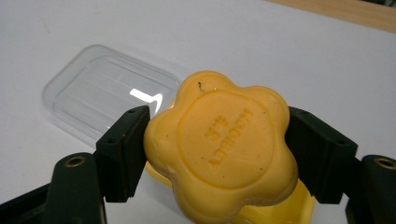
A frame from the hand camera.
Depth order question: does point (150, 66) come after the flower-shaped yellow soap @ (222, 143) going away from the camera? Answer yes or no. yes
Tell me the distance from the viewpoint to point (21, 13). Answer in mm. The camera is 295 mm from point (21, 13).
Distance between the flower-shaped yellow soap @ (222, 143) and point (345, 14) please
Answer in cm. The distance is about 32.3 cm.
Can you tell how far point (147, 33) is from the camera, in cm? It's roughly 26.8 cm from the lens.
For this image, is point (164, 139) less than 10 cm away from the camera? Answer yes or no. yes
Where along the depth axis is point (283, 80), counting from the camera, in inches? Around 9.0 in.
